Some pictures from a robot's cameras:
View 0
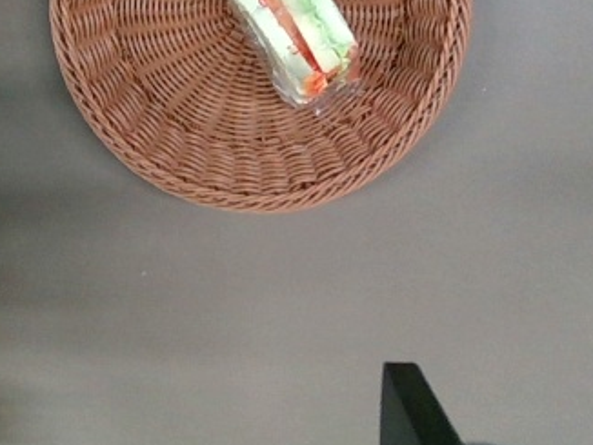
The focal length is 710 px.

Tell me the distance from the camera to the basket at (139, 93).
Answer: 53.6cm
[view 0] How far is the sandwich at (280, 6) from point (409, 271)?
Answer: 27.3cm
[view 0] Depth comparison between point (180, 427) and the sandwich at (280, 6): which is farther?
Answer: point (180, 427)
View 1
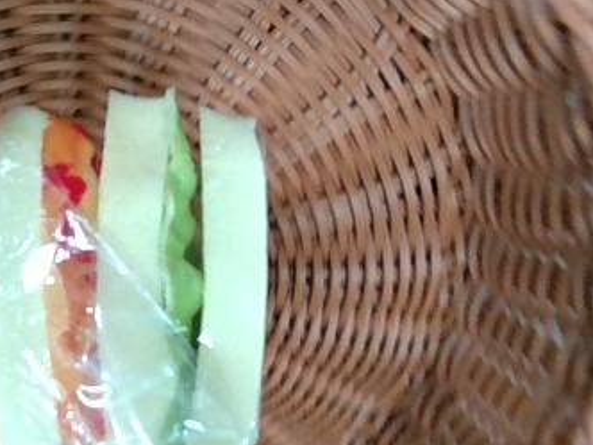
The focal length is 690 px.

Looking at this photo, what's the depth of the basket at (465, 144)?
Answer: 19.3cm
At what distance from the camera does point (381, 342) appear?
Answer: 21.5cm
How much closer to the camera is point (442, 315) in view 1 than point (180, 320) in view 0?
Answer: 41.8cm
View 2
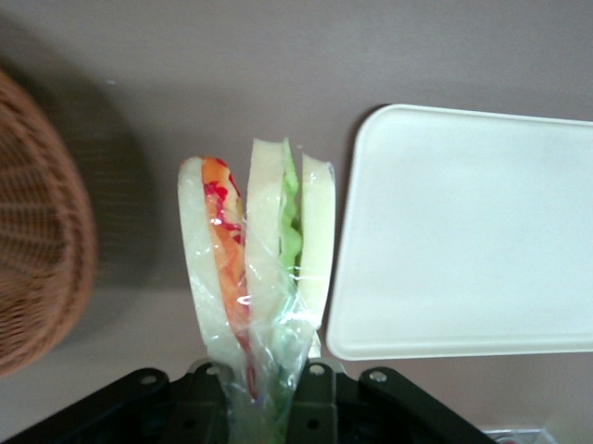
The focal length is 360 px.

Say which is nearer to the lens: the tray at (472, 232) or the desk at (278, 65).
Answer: the desk
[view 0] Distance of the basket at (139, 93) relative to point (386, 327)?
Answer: 29.4cm
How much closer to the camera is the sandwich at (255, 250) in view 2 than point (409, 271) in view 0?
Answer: 49.6cm
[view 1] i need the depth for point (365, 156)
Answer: 19.0cm
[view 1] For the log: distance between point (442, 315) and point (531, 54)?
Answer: 8.7cm
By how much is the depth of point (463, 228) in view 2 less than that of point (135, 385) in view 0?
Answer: 30.3cm
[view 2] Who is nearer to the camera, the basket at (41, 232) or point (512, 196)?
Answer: the basket at (41, 232)
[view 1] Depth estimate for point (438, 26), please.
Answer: 17.2cm
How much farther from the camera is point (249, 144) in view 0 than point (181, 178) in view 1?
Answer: 42.7cm
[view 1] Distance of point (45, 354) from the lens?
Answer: 11.3cm
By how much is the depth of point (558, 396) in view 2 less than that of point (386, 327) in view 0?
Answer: 15.5cm
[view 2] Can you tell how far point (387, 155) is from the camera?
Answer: 31.1cm
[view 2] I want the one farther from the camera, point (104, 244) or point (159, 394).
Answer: point (104, 244)
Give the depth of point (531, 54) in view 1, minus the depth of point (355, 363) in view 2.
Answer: -25.3cm
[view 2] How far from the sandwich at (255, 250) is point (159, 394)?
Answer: 5.2cm
